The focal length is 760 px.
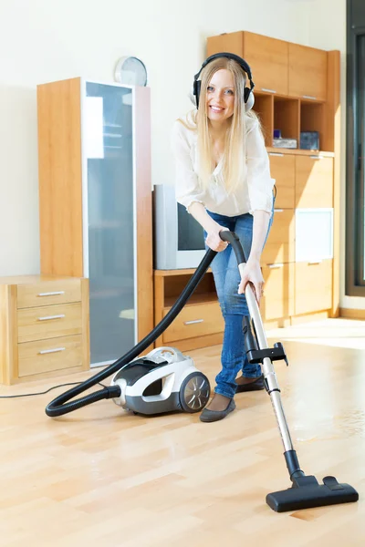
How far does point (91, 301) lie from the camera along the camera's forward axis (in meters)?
3.98

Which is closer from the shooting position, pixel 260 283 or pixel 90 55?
pixel 260 283

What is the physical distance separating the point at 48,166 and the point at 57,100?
35cm

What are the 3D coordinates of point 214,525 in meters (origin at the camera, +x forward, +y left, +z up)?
(1.88, -0.08, -0.63)

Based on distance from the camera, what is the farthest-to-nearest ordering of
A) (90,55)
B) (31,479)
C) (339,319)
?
(339,319) > (90,55) > (31,479)

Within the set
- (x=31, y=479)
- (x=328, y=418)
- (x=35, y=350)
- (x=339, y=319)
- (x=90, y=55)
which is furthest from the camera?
(x=339, y=319)

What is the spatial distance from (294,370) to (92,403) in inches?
47.0

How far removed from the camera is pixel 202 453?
2.48 meters

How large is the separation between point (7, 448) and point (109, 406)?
648 millimetres

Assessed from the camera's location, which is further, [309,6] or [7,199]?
[309,6]

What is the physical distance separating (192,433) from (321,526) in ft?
2.99

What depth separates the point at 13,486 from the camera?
2.18m

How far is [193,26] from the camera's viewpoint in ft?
16.8

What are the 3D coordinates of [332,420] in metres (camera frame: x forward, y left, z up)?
(2.89, -0.57, -0.56)

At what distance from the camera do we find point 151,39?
4.82 metres

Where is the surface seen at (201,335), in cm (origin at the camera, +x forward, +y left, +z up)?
(453, -11, -37)

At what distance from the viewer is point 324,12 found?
5965mm

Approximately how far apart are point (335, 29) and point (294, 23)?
12.8 inches

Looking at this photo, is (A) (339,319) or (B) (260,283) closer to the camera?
(B) (260,283)

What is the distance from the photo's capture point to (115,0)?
15.0 ft

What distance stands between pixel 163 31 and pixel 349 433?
3.15 metres

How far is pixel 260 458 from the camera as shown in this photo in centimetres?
243

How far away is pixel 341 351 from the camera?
4.41 metres
